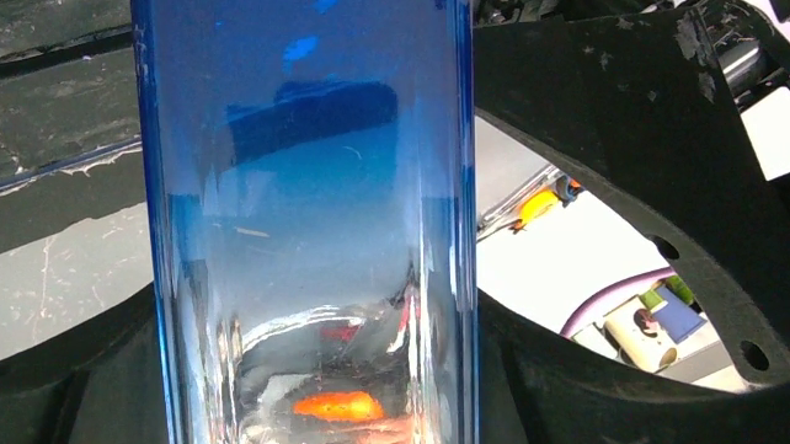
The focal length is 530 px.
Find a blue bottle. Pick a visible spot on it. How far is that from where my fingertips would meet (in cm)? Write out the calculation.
Where the fingertips would meet: at (319, 270), depth: about 14.9 cm
Blue bottle: at (303, 20), depth: about 8.7 cm
Ahead = object depth - fingertip depth = 8.7 - 14.9 = -6.2 cm
Right of the fingertips: about -0.2 cm
Down from the fingertips: about -4.8 cm
Total distance = sqrt(ahead^2 + right^2 + down^2) = sqrt((-6.2)^2 + (-0.2)^2 + (-4.8)^2) = 7.8 cm
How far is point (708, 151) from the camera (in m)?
0.13
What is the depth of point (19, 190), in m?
0.28
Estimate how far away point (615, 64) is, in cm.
13.7
